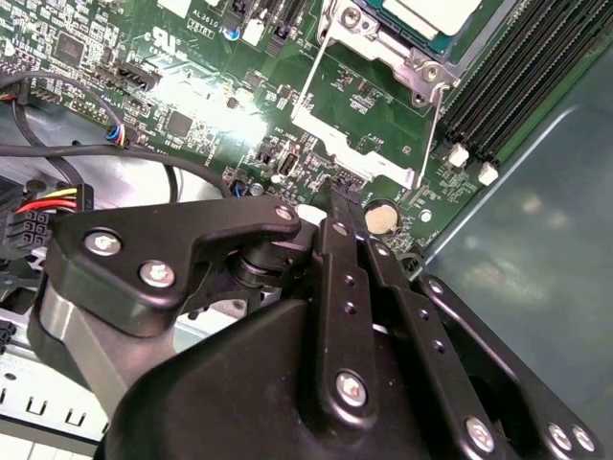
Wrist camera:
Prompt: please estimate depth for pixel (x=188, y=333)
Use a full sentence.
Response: The distance from the camera to pixel (x=188, y=333) is 16.2 centimetres.

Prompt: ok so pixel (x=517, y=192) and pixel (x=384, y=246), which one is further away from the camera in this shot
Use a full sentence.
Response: From the camera's viewpoint, the farther of pixel (x=517, y=192) and pixel (x=384, y=246) is pixel (x=517, y=192).

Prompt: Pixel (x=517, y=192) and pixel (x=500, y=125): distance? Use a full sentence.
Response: The distance separating pixel (x=517, y=192) and pixel (x=500, y=125) is roughly 3.6 centimetres.

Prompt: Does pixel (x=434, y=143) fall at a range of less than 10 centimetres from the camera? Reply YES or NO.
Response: NO

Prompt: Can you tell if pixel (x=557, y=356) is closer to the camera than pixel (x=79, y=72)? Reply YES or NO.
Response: NO

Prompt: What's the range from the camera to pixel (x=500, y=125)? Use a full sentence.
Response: Along the camera's viewing axis, pixel (x=500, y=125) is 19.7 centimetres out.

